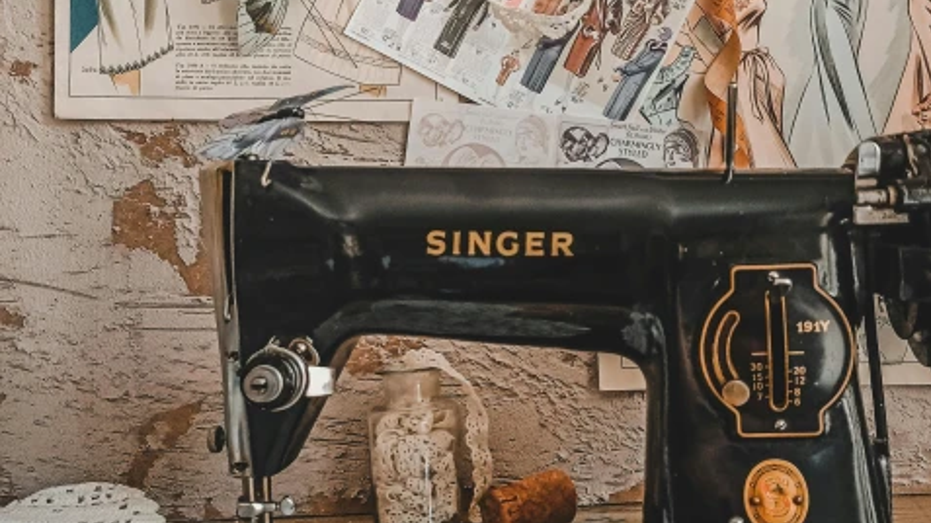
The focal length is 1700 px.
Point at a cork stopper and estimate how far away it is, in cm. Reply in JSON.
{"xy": [529, 506], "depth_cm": 83.1}
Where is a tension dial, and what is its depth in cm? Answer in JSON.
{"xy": [775, 352], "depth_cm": 71.2}
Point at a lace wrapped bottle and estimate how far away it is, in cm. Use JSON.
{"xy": [416, 455], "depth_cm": 84.4}
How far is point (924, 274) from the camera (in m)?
0.707
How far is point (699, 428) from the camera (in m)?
0.719
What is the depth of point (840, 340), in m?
0.714
